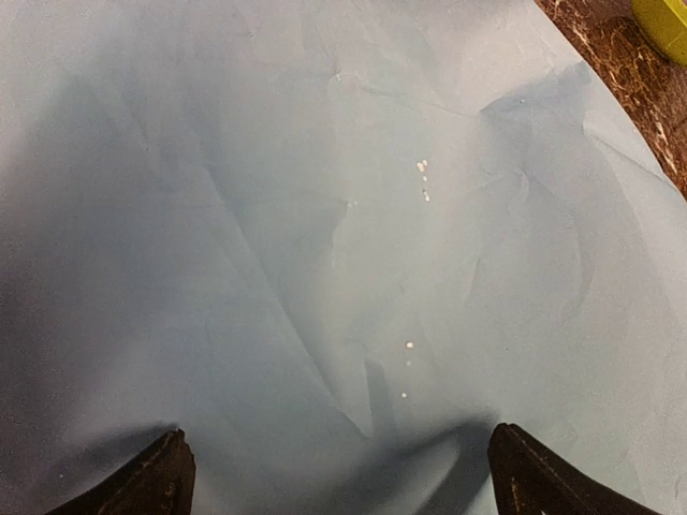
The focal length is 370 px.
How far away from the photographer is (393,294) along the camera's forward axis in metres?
0.104

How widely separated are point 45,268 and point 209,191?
0.057 m

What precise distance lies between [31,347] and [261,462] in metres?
0.078

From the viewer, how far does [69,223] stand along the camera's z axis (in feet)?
0.295

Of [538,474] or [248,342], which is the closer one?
[538,474]

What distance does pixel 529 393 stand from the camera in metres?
0.102

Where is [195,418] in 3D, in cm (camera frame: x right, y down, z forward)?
(-3.9, 4.5, 9.2)

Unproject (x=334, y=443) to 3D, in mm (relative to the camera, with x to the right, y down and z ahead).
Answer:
(0, 53, 96)

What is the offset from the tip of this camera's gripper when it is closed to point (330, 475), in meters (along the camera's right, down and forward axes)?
(-0.004, 0.009, 0.002)

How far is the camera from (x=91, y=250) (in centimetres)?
9.1

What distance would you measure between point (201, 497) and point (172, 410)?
29 mm

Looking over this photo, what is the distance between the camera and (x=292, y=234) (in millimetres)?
102

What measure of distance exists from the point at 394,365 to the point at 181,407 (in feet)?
0.203

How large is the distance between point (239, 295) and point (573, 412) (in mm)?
117

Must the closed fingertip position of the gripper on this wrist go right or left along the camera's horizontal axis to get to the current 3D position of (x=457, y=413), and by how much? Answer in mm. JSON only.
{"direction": "right", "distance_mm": 35}

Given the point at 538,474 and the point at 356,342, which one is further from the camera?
the point at 356,342

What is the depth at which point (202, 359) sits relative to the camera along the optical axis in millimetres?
95

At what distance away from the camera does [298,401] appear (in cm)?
9.7

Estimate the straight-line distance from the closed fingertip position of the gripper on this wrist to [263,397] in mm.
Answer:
27

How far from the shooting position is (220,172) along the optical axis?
0.333 ft

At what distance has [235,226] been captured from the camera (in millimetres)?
101

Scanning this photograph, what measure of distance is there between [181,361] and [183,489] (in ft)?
0.122

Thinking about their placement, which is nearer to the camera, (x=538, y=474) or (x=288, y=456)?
(x=538, y=474)

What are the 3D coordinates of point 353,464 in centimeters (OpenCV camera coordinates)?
(0.6, 5.9, 9.5)

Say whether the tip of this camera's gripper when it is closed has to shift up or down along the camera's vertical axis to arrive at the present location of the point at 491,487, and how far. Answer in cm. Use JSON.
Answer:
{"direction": "down", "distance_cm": 2.0}
